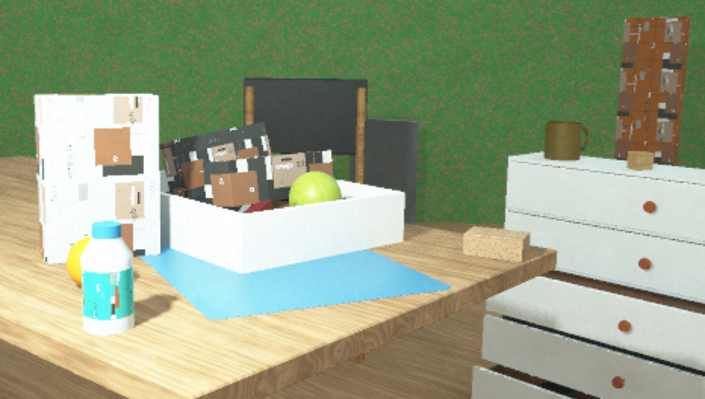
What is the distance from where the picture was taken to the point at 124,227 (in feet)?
3.62

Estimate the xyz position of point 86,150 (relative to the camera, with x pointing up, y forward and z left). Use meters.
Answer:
(0.065, 1.061, 0.349)

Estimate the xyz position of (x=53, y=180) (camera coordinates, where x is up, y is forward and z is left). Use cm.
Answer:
(2.5, 104.8, 38.9)

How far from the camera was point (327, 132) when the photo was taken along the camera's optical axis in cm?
281.4

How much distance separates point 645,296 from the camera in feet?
6.91

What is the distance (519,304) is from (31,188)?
1227 millimetres

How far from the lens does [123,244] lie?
0.82m

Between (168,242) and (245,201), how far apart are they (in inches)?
4.96

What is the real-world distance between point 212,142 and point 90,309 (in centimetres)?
49.8

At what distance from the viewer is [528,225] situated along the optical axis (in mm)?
2191

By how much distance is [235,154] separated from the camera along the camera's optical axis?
129.4 cm

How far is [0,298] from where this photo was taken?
915 millimetres

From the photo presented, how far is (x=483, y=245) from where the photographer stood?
3.842 ft

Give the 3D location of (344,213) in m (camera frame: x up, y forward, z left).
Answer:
(-0.020, 1.160, 0.012)

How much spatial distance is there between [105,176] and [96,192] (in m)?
0.03

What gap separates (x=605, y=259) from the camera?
205.6 centimetres
